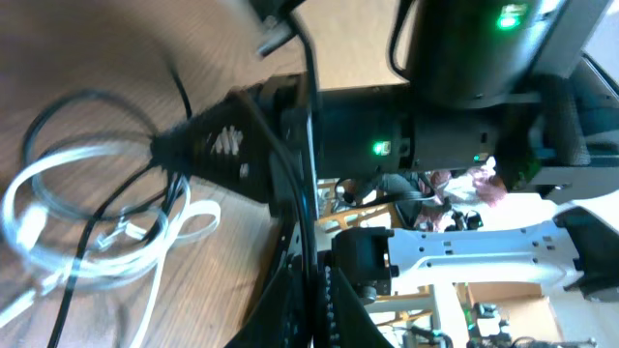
From where this photo was taken, how far away is point column 399, row 186 (cm)?

~186.7 cm

At what distance from the camera does point column 563, row 271 appear (cm)?

~32.1 cm

Tell me the distance from the camera to point column 140, row 28. Measure in cm.

~35.2 cm

What's the z-distance of point column 510, row 300 from the camera (cm)?

~349.2 cm

Give the depth of point column 148, row 225 relative to the camera. Measure in cm.

~29.6 cm

Identify the one closer to the camera: point column 486, row 96 or point column 171, row 285.

point column 486, row 96

If you stretched a string from point column 563, row 271 straight to point column 140, row 28, how long would it be (cm)?

~52.6 cm

